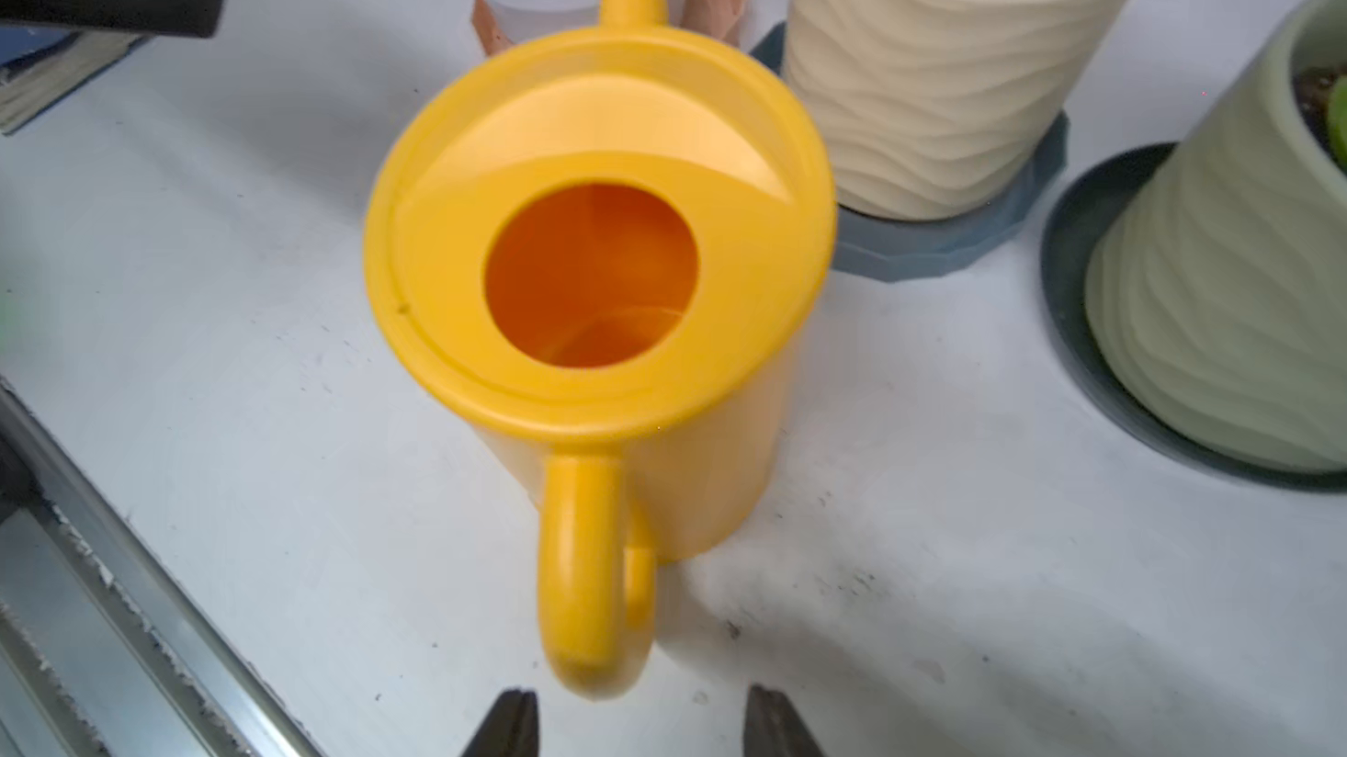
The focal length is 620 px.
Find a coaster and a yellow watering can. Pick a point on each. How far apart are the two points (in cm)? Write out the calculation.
Coaster: pixel (1092, 204), depth: about 23.8 cm
Yellow watering can: pixel (564, 174), depth: about 12.5 cm
Difference in the image plane: about 19.3 cm
Depth difference = 23.8 - 12.5 = 11.3 cm
Distance = sqrt(difference in the image plane^2 + depth difference^2) = sqrt(19.3^2 + 11.3^2) = 22.4 cm
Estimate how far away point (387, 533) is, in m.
0.22
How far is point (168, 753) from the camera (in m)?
0.20
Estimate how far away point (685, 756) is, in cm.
18.4
